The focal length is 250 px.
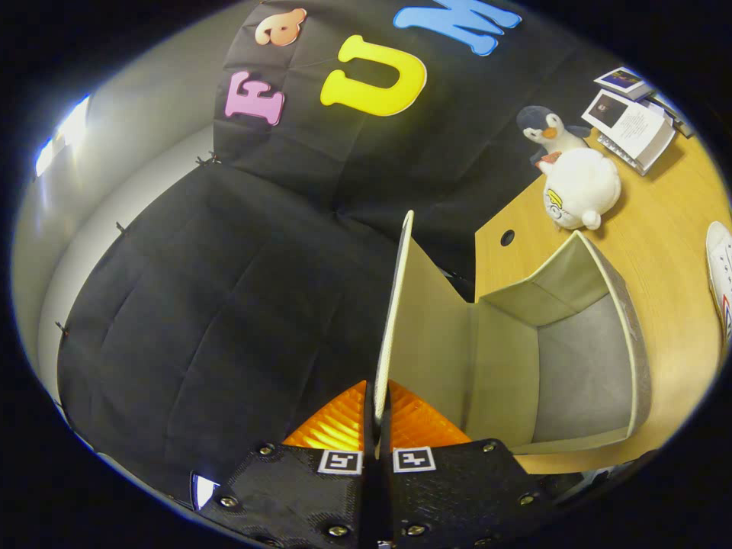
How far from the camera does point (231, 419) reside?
0.54 m

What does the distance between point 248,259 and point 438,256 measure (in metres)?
0.75

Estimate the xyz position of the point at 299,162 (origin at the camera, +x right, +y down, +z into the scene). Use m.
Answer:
(-0.265, -0.508, 0.869)

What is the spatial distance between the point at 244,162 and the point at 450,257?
3.427 ft

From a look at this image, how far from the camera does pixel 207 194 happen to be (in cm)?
85.8

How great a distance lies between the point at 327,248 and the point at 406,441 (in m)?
0.87

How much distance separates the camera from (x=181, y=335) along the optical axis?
602 millimetres

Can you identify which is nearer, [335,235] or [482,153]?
[482,153]

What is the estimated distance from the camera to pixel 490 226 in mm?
728

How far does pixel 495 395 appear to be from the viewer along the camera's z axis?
9.17 inches

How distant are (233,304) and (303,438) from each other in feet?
2.46

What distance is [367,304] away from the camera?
86.9 centimetres

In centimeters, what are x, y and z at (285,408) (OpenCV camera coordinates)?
(-24.4, 45.0, 61.4)

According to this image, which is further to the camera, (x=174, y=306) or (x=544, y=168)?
(x=174, y=306)

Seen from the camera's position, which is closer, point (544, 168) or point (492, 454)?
point (492, 454)

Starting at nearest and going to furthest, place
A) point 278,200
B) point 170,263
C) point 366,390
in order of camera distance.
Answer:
point 366,390 → point 170,263 → point 278,200

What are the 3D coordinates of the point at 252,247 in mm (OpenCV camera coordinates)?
(-402, -113, 822)

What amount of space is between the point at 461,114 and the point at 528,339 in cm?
68.7

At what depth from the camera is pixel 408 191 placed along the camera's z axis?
837 millimetres

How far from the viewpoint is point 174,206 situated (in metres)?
0.79

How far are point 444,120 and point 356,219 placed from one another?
0.58 meters

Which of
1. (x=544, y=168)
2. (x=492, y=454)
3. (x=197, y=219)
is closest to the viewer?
(x=492, y=454)

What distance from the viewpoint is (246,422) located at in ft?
1.80
